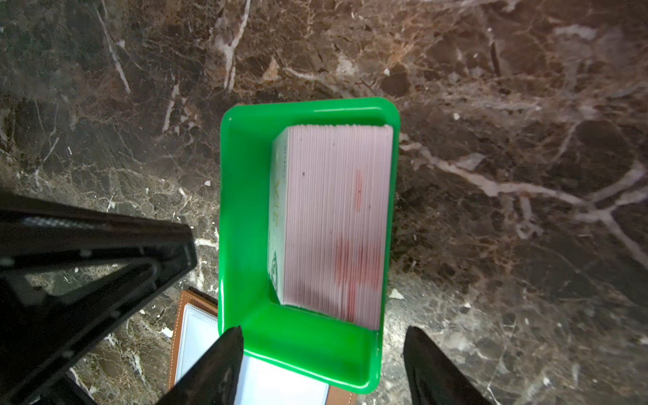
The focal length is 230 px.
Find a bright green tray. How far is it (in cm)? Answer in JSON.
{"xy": [331, 350], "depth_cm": 12.9}
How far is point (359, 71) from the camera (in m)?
0.14
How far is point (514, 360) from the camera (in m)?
0.12
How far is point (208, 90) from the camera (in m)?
0.18
